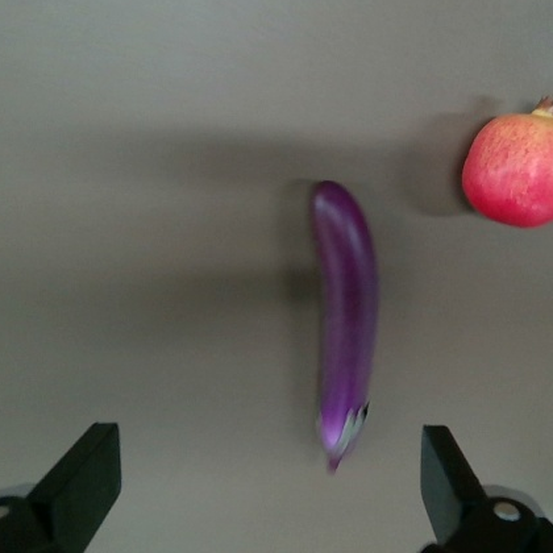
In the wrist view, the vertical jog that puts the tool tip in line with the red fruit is 4 inches up.
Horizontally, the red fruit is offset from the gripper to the right.
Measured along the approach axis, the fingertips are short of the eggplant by 8 inches.
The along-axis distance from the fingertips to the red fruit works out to 6 inches.
